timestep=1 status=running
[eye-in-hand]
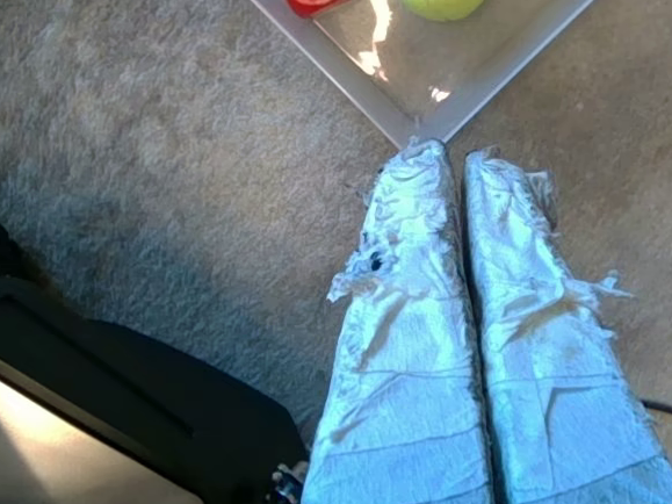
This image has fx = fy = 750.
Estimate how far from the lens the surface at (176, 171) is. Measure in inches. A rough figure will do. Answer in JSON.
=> {"value_in": 23}
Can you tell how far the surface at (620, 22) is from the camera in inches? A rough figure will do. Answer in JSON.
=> {"value_in": 20}
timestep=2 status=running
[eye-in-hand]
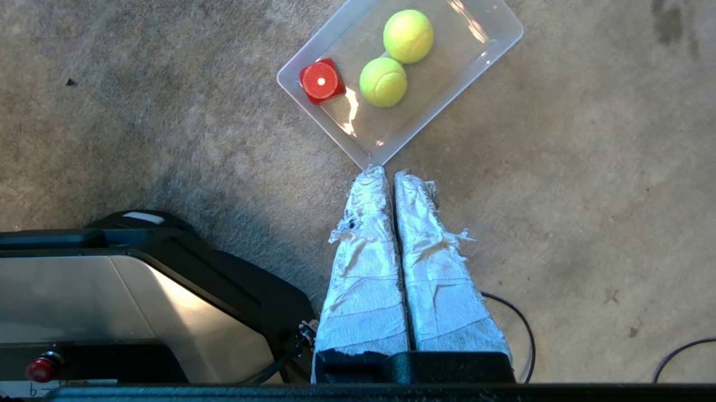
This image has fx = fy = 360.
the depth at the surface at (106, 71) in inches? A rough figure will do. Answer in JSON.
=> {"value_in": 21}
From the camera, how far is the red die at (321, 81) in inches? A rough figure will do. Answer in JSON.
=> {"value_in": 19}
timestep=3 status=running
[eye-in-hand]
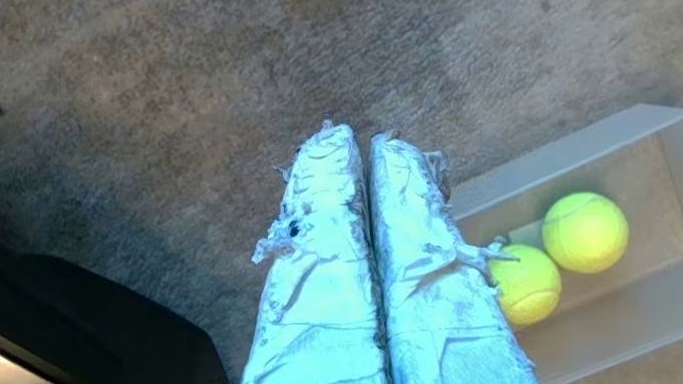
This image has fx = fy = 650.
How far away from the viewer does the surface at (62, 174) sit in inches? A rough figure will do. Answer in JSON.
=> {"value_in": 21}
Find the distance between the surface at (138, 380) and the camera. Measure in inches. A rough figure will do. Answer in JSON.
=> {"value_in": 15}
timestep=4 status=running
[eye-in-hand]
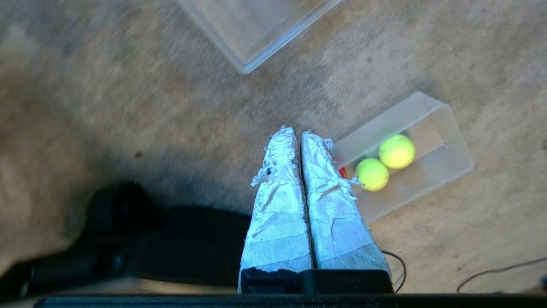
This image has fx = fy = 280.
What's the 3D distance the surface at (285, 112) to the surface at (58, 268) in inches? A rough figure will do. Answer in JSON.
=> {"value_in": 17}
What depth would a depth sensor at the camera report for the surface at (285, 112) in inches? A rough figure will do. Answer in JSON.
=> {"value_in": 20}
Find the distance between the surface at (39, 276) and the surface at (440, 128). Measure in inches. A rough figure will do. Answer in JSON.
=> {"value_in": 28}
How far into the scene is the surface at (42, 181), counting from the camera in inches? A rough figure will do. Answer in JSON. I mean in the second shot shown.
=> {"value_in": 22}
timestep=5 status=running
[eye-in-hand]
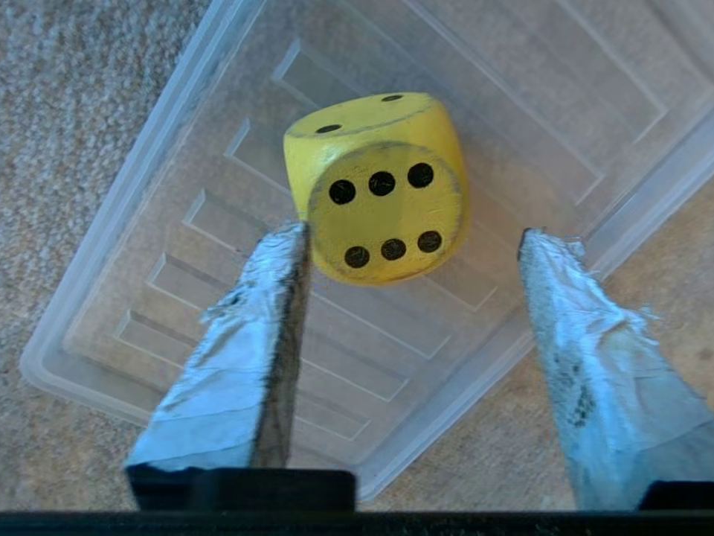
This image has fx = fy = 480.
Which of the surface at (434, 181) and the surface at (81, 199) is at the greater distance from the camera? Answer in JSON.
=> {"value": "surface at (81, 199)"}
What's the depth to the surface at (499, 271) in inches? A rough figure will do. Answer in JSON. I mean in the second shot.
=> {"value_in": 24}
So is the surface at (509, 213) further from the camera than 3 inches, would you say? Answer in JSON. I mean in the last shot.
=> {"value": true}
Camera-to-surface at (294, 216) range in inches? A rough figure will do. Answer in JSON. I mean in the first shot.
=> {"value_in": 23}
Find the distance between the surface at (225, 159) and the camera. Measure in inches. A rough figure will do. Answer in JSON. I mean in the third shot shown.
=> {"value_in": 21}
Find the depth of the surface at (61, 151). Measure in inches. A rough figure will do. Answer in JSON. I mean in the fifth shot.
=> {"value_in": 7}
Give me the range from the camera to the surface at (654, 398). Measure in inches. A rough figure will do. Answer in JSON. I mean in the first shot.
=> {"value_in": 24}
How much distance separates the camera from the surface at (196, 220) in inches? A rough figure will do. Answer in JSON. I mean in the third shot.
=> {"value_in": 22}
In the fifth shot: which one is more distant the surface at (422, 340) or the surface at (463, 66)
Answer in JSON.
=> {"value": "surface at (422, 340)"}
